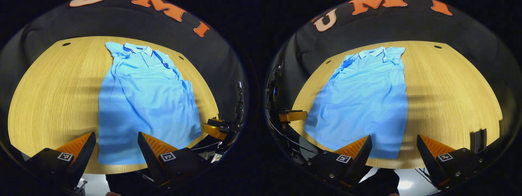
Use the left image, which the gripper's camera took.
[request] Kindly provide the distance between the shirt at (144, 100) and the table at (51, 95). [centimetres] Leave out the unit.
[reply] 28.3
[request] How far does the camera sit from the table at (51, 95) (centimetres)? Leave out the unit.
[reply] 18.4
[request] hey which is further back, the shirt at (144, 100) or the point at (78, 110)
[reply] shirt at (144, 100)
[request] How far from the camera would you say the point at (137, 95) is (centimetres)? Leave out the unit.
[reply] 24.7
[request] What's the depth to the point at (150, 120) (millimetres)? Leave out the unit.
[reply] 219
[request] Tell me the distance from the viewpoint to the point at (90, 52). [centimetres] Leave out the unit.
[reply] 31.5
